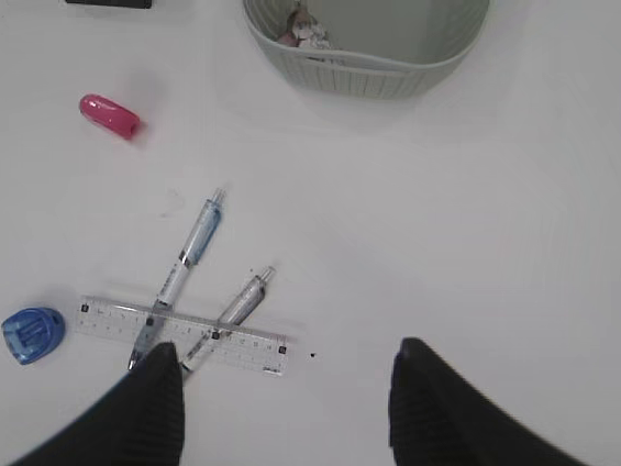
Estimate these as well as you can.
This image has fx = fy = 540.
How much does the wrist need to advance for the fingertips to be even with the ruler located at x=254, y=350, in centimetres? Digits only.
22.7
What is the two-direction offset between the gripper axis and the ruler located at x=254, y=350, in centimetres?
left by 1.8, down by 16.0
